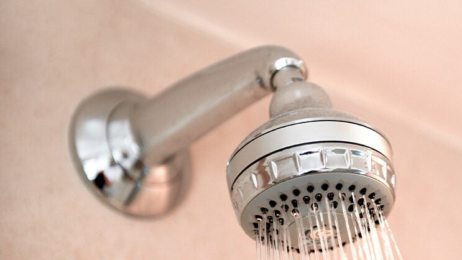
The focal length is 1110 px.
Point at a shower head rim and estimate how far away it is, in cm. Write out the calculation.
Location: (301, 139)
Edges: (229, 160), (380, 133)
Size in the image = √((380 - 229)² + (160 - 133)²) = 153 px
True size ≈ 7.0 cm
Distance = focal length · true size / size in the image = 1110 · 7.0 / 153 = 50.8 cm
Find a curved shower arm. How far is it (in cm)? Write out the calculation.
Location: (207, 101)
Edges: (137, 141), (291, 51)
Size in the image = √((291 - 137)² + (141 - 51)²) = 178 px
True size ≈ 9.6 cm
Distance = focal length · true size / size in the image = 1110 · 9.6 / 178 = 59.9 cm
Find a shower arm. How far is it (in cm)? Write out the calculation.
Location: (172, 122)
Edges: (81, 175), (302, 61)
Size in the image = √((302 - 81)² + (175 - 61)²) = 249 px
True size ≈ 14.4 cm
Distance = focal length · true size / size in the image = 1110 · 14.4 / 249 = 64.2 cm
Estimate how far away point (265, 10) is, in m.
0.730
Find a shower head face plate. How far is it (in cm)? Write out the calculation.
Location: (310, 179)
Edges: (231, 193), (391, 167)
Size in the image = √((391 - 231)² + (193 - 167)²) = 162 px
True size ≈ 7.5 cm
Distance = focal length · true size / size in the image = 1110 · 7.5 / 162 = 51.4 cm
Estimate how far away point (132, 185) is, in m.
0.648
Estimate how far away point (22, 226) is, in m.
0.606
